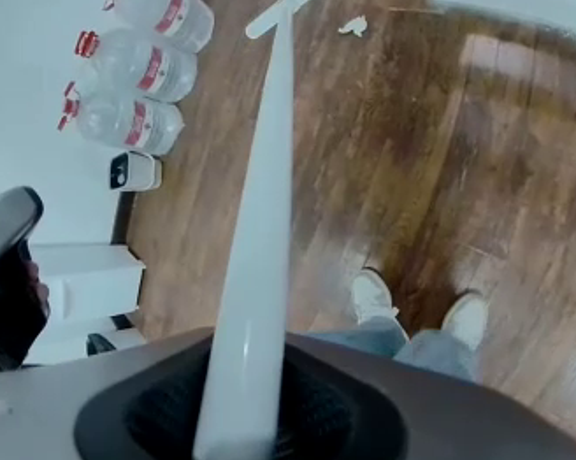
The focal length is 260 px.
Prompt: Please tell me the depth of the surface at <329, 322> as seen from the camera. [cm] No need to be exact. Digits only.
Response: 81

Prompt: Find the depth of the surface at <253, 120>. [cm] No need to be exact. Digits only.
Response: 92

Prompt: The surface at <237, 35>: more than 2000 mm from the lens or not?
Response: No.

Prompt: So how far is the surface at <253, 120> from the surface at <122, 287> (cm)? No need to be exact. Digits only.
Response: 108

